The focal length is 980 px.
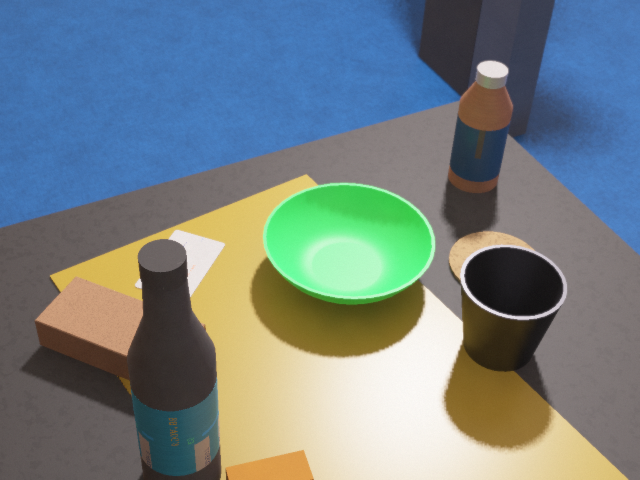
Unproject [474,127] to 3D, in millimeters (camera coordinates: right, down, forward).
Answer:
(154, -112, 978)

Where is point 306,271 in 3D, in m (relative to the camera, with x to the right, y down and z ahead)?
(-0.013, 0.030, 0.923)

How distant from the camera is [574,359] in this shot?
863mm

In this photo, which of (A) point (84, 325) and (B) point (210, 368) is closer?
(B) point (210, 368)

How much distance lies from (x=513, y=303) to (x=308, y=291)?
0.605 ft

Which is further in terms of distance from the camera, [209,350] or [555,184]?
[555,184]

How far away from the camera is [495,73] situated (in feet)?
3.130

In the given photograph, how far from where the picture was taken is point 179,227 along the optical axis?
0.969 metres

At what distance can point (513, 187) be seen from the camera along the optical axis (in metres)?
1.040

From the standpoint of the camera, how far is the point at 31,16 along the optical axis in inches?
99.86

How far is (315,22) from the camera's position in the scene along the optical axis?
2571 mm

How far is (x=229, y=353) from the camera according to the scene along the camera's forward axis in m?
0.850

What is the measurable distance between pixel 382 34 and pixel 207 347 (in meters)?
1.994

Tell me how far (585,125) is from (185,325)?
71.39 inches

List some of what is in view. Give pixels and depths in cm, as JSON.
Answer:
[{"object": "bottle", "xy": [173, 373], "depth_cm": 63.9}, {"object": "bowl", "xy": [348, 242], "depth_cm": 95.6}]

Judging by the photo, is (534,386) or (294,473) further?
(534,386)

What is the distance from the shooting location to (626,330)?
2.926ft

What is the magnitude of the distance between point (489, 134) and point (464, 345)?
0.770ft
